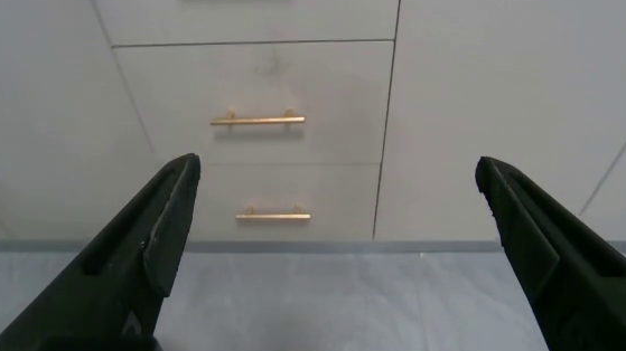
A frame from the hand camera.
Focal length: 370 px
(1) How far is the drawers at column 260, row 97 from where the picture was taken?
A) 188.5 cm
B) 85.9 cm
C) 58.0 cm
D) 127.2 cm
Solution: C)
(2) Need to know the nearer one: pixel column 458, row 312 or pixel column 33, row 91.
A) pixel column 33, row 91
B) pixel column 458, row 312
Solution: A)
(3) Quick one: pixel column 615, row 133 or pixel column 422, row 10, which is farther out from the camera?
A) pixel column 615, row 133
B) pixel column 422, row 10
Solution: A)
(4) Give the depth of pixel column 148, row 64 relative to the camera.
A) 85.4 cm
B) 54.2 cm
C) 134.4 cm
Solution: B)
